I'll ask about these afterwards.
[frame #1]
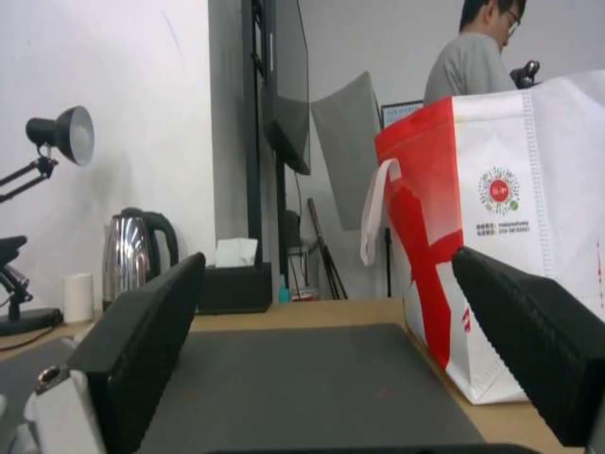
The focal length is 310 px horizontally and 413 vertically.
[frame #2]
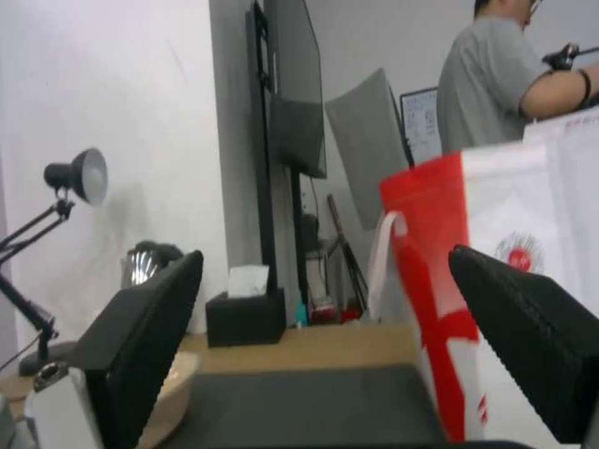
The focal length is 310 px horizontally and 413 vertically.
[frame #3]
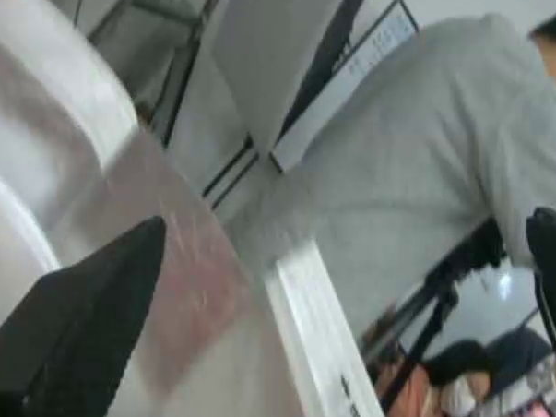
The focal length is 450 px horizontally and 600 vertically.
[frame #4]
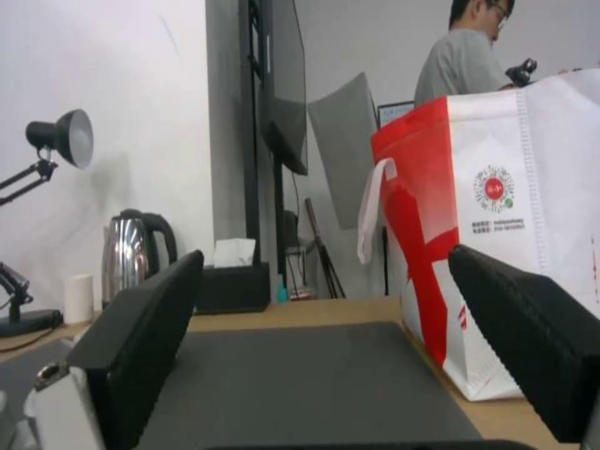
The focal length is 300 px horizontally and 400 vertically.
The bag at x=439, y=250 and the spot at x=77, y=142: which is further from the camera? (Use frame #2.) Farther: the spot at x=77, y=142
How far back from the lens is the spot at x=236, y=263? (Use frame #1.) 34.9 inches, roughly.
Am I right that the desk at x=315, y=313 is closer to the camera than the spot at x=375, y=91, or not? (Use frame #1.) yes
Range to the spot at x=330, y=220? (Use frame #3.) Roughly 32.4 inches.
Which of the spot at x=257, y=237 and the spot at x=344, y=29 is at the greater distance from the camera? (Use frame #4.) The spot at x=344, y=29 sits farther back.
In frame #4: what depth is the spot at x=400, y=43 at About 113.7 inches.
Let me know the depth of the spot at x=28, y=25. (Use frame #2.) It's roughly 41.9 inches from the lens.
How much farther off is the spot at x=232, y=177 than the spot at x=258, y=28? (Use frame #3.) Roughly 47.3 inches.
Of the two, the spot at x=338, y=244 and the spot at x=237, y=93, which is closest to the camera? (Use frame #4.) Closer: the spot at x=237, y=93
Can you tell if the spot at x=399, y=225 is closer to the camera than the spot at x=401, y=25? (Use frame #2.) yes
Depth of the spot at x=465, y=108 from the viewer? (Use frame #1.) Somewhere near 15.1 inches.
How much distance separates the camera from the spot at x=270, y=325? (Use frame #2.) Roughly 32.2 inches from the viewpoint.
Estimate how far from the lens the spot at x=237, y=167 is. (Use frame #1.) It's roughly 44.5 inches from the lens.
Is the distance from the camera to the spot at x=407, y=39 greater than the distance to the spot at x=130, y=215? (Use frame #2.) yes
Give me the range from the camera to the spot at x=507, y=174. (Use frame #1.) 14.5 inches, roughly.
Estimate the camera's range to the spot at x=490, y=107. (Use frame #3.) It's 29.6 inches away.
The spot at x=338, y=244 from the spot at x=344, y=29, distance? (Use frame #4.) 64.1 inches
